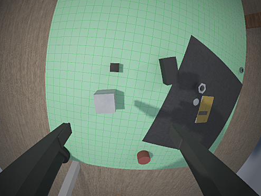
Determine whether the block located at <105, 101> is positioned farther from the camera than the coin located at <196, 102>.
No
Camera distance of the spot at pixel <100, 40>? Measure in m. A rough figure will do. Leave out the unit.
0.22
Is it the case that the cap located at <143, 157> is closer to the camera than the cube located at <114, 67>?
No
